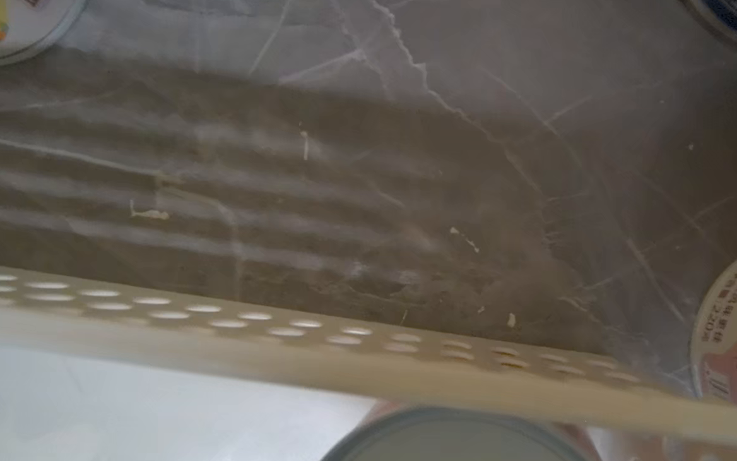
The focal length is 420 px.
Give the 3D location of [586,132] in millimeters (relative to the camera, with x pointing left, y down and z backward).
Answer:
(-76, -31, -140)

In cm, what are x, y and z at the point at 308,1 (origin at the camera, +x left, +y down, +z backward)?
(1.7, -6.9, -15.9)

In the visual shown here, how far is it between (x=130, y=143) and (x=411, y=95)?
3.79 inches

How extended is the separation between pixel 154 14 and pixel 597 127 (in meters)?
0.15

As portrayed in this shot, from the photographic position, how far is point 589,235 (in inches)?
5.45

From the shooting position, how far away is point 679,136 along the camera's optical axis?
135mm

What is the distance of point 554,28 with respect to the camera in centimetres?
14.4

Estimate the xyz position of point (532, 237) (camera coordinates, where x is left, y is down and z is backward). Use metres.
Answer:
(-0.058, 0.002, -0.142)

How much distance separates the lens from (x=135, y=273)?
165 mm

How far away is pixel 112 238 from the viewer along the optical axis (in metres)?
0.17

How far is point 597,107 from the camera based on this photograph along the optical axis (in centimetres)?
14.0

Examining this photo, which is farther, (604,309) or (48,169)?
(48,169)

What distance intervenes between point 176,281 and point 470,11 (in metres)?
0.13

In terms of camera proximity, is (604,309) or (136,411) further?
(136,411)

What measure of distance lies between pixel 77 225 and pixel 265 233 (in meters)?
0.06

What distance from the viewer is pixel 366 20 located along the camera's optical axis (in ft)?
0.51

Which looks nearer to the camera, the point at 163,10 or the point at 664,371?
the point at 664,371

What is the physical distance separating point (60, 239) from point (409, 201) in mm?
120

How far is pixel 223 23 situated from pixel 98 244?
8.2cm

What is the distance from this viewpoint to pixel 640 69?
138 millimetres

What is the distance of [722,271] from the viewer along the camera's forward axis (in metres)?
0.13
